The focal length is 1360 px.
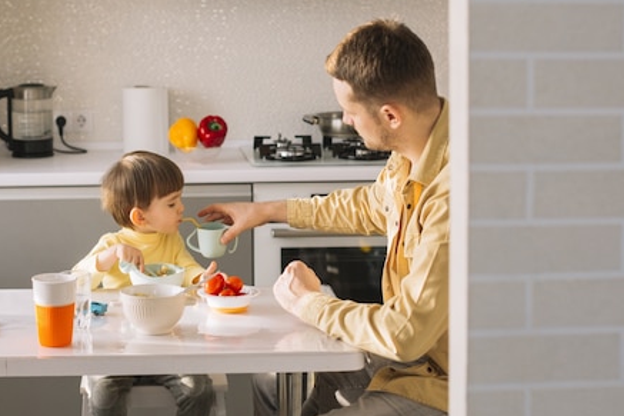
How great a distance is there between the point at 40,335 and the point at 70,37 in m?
2.29

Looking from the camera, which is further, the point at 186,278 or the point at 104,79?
the point at 104,79

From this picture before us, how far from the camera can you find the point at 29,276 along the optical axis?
13.6 ft

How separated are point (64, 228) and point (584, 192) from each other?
2.47 meters

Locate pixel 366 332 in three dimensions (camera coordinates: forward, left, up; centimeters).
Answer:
(256, -10, -23)

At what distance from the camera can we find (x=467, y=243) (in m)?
1.91

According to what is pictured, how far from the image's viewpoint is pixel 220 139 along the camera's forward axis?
4443 millimetres

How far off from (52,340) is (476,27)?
1.09 m

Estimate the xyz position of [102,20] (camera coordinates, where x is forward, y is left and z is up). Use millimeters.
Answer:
(4687, 724, 645)

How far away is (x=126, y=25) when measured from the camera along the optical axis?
15.4ft

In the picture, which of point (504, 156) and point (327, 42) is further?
point (327, 42)

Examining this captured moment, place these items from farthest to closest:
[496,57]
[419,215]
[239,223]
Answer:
[239,223] > [419,215] > [496,57]

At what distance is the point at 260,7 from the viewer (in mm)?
4732

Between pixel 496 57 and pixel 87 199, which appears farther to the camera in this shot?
pixel 87 199

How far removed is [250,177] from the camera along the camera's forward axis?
4.14 m

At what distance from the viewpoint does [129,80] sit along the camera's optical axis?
4.73 meters

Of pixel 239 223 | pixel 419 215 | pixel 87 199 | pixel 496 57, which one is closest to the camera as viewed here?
pixel 496 57

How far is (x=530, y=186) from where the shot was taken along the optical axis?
1920mm

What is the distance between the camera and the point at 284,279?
2787 millimetres

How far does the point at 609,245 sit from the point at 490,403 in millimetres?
284

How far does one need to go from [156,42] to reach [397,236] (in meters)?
2.06

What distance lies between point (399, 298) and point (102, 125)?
7.74 ft

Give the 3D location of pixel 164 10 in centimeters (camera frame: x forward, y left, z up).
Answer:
(471, 51, 68)
